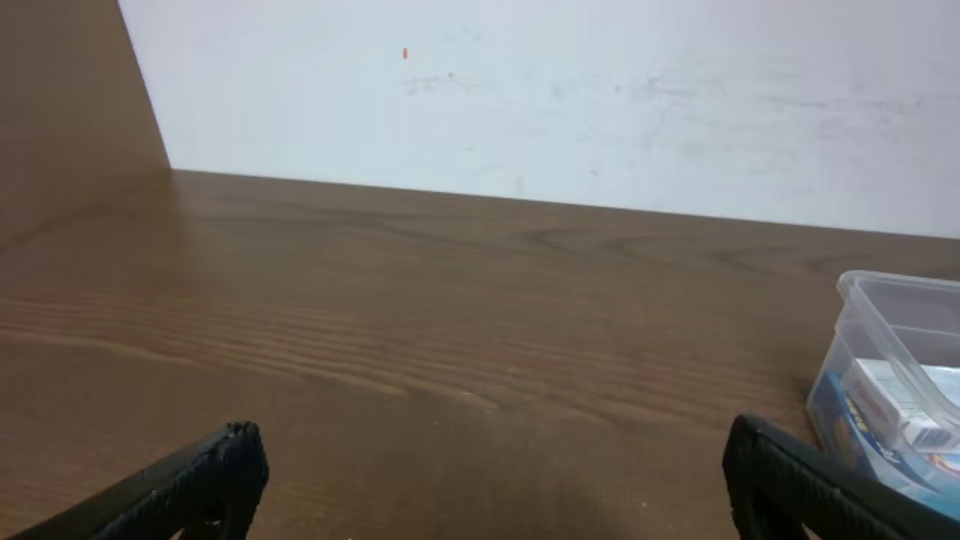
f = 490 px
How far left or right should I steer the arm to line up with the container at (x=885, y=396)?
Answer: Should be 220 millimetres to the right.
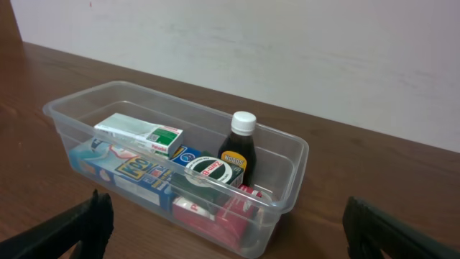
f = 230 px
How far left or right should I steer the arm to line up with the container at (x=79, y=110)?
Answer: Should be 216 millimetres to the left.
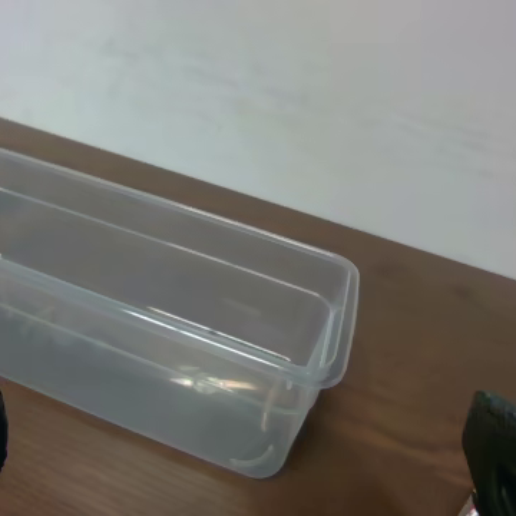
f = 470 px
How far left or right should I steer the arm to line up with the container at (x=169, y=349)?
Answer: Should be 33 millimetres to the left.
